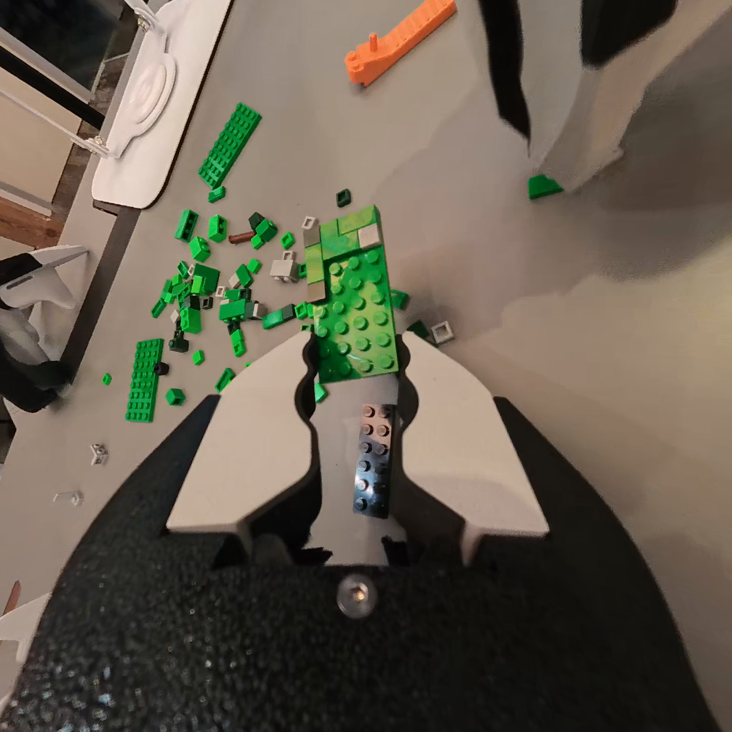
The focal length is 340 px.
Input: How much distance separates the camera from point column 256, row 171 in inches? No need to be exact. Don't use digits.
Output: nine inches
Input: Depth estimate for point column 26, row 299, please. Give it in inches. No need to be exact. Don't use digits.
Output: twelve inches
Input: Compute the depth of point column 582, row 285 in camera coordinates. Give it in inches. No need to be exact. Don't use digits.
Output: five inches
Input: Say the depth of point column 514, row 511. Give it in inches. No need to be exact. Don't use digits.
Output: three inches
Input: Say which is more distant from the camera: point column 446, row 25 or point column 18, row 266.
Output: point column 18, row 266
